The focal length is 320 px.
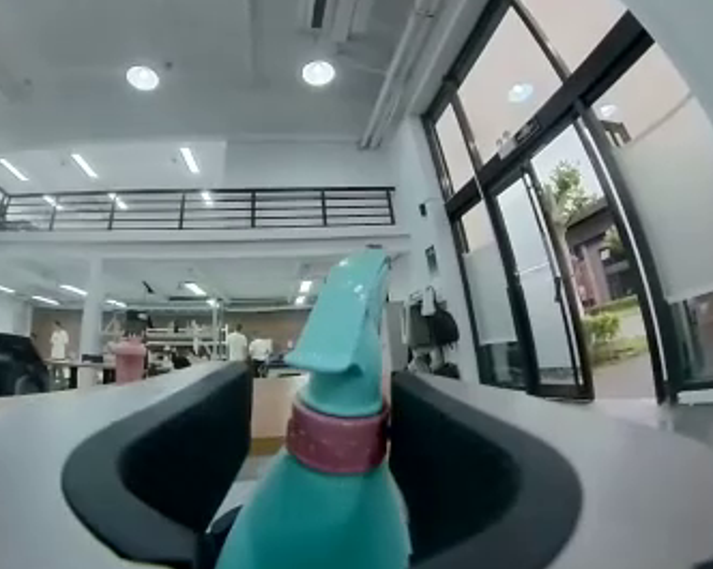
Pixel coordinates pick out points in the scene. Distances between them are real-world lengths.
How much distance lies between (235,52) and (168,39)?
0.980 m

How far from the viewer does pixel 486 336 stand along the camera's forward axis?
391.7cm

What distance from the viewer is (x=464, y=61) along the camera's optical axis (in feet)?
11.293

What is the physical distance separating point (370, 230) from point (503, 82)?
280.8 centimetres

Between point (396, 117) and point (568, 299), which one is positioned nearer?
point (568, 299)

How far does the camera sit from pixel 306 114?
16.459ft

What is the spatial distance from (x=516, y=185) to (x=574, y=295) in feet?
4.127

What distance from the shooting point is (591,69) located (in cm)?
190.3

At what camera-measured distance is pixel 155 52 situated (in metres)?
3.314

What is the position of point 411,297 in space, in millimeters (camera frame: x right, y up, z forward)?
(780, -194, 4705)

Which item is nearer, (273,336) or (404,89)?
(404,89)

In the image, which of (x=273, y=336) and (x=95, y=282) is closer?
(x=95, y=282)

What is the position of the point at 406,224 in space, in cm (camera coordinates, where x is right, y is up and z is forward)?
(79.7, 92.1, 501.0)

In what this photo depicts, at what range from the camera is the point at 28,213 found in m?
4.008

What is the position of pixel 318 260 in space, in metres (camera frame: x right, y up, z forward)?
(-0.594, 0.364, 5.128)

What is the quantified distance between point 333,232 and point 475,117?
8.530 ft

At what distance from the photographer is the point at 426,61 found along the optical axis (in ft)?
11.841

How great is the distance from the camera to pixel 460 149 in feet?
13.216

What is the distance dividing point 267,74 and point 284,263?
2979 millimetres

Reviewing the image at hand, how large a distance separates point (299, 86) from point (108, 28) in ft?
9.879

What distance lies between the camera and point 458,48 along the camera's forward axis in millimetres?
3372
